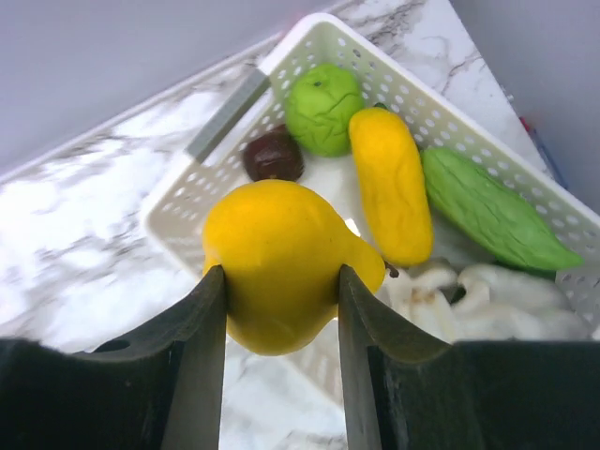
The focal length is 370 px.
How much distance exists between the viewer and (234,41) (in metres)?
0.353

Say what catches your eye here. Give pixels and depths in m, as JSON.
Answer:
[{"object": "white basket", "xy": [197, 202], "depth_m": 0.307}, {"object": "dark green vegetable", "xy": [492, 210], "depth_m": 0.259}, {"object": "bright green fruit", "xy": [322, 105], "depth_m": 0.276}, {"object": "yellow pear-shaped fruit", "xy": [277, 258], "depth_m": 0.129}]

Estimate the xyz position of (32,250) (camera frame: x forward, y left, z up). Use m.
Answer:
(0.356, 0.265, -0.023)

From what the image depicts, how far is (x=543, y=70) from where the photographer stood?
1.022ft

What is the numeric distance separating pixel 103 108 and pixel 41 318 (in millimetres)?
211

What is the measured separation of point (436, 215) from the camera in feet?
1.044

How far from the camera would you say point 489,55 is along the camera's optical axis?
1.187 feet

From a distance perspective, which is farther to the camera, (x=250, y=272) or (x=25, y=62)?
(x=25, y=62)

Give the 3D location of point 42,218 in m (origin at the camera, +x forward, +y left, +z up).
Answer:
(0.358, 0.256, 0.008)

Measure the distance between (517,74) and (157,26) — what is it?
0.322 metres

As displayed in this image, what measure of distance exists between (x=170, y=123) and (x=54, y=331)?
0.747 feet

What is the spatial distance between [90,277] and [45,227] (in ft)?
0.229

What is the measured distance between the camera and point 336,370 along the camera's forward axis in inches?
11.75

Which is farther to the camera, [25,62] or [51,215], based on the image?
[51,215]

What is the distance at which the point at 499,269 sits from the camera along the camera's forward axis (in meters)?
0.248

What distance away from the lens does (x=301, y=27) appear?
26.7 centimetres

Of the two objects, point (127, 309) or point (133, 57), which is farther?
point (127, 309)

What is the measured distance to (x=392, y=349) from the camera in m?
0.069
